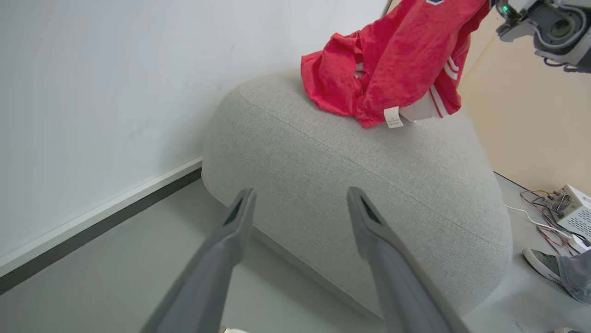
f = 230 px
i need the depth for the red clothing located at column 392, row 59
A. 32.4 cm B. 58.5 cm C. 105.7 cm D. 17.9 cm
A.
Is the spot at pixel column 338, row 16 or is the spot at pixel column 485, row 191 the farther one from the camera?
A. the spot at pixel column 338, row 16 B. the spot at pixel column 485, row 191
A.
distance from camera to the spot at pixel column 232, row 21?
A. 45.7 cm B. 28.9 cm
A.
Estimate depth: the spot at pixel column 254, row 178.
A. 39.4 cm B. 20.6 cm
A.
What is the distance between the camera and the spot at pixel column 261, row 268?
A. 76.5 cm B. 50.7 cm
B.
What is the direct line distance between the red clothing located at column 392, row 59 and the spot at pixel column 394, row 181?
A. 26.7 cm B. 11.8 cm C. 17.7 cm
C.
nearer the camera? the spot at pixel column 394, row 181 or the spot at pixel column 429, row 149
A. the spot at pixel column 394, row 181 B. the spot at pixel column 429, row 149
A.
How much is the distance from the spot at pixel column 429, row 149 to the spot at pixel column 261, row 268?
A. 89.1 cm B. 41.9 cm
B.
